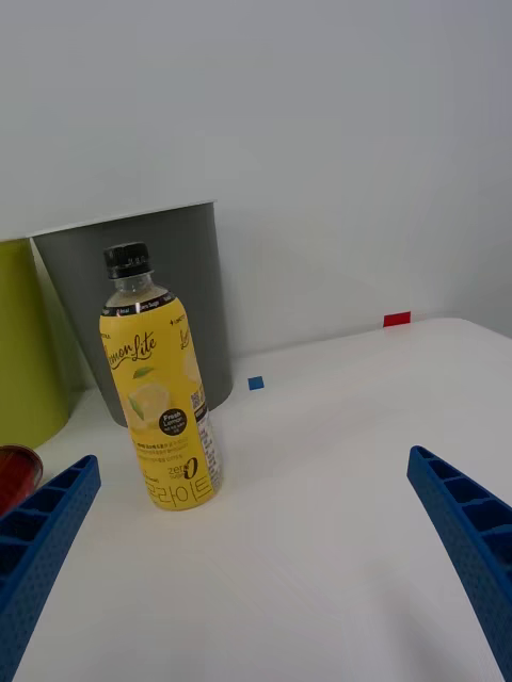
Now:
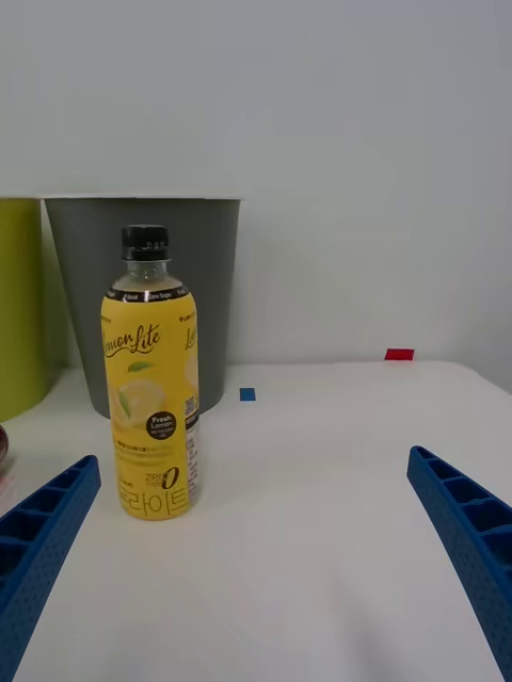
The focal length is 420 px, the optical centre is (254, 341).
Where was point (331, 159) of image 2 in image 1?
[293, 145]
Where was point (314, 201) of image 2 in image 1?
[285, 189]
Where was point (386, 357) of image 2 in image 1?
[384, 324]
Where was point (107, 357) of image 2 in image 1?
[113, 369]
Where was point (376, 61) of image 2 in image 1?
[318, 44]
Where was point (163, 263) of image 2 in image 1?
[148, 275]
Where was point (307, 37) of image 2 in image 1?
[248, 35]
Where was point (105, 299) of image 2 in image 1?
[101, 318]
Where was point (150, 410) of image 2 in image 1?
[160, 410]
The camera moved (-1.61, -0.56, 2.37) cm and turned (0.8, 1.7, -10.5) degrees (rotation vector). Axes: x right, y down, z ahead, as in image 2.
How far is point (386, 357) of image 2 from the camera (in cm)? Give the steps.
Match in image 1: (384, 324)
Lens distortion: small
Without the rotation = (384, 324) rotated by (-0.8, -1.7, 10.5) degrees = (371, 353)
Shift in x = 371 - 386 = -15 px
Pixels from centre = 371 - 254 = 117 px
Depth = (focal length * move right - pixels from centre * move ahead) / shift = (420 * (-1.61) - 117 * 2.37) / (-15) = (-676.2 - 277.29) / (-15) = -953.49 / (-15) = 63.6 cm
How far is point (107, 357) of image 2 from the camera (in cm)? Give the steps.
Match in image 1: (113, 369)
Lens distortion: small
Without the rotation = (113, 369) rotated by (-0.8, -1.7, 10.5) degrees = (96, 348)
Shift in x = 96 - 107 = -11 px
Pixels from centre = 96 - 254 = -158 px
Depth = (focal length * move right - pixels from centre * move ahead) / shift = (420 * (-1.61) - (-158) * 2.37) / (-11) = (-676.2 - (-374.46)) / (-11) = -301.74 / (-11) = 27.4 cm
